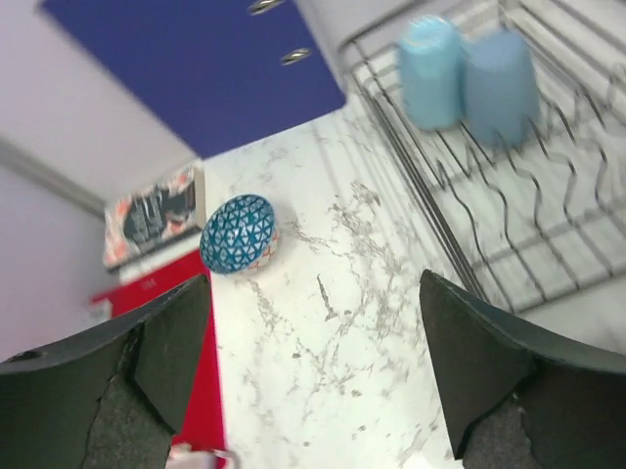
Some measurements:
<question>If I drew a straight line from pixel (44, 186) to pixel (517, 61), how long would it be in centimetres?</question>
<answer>Approximately 72.9 cm.</answer>
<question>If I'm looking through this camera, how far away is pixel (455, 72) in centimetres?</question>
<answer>Approximately 42.4 cm.</answer>
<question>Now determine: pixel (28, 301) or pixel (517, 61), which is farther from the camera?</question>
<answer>Pixel (28, 301).</answer>
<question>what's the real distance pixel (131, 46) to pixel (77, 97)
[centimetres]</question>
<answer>Approximately 13.7 cm.</answer>
